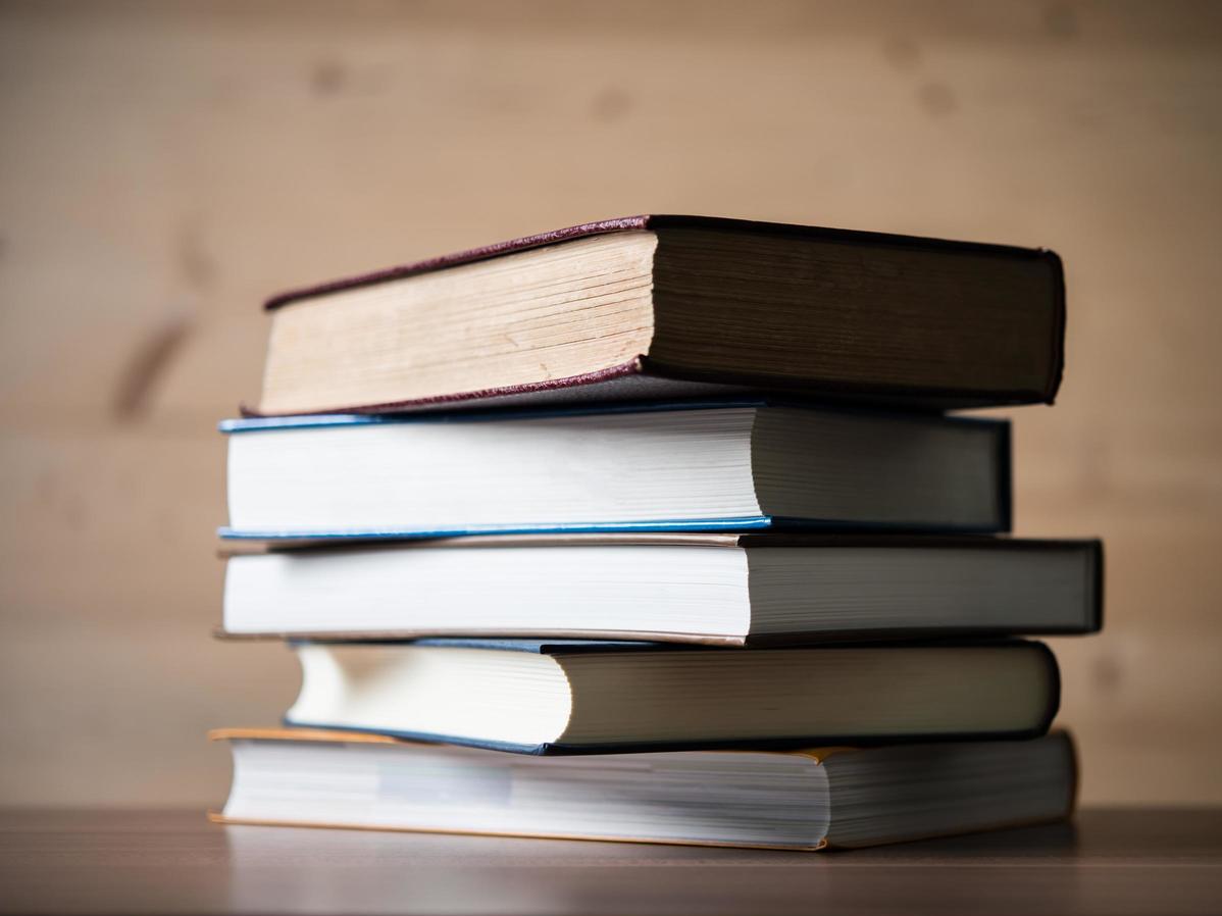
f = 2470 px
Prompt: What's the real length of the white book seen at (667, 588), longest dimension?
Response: 24.9 cm

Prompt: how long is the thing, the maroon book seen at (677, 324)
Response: 21.9 cm

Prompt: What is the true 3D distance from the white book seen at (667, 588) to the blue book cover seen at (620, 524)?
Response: 2.4 cm

